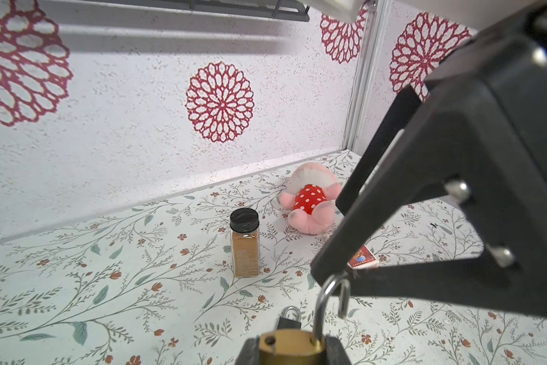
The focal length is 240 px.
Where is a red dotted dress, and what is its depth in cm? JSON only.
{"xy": [310, 196], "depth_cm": 48.8}
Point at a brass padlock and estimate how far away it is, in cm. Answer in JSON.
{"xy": [291, 349], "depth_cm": 8.3}
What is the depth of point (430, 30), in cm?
59.5
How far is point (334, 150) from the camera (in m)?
0.879
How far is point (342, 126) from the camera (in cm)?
84.8
